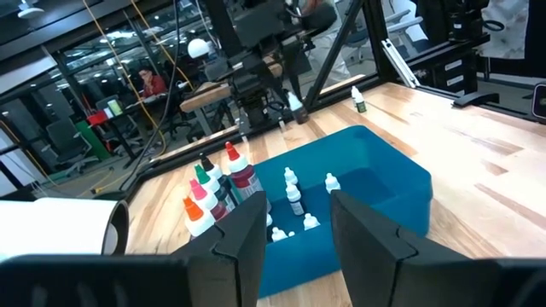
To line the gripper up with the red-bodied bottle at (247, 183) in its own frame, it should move 5 cm left and 11 cm down.
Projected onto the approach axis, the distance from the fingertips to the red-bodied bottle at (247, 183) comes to 26 cm.
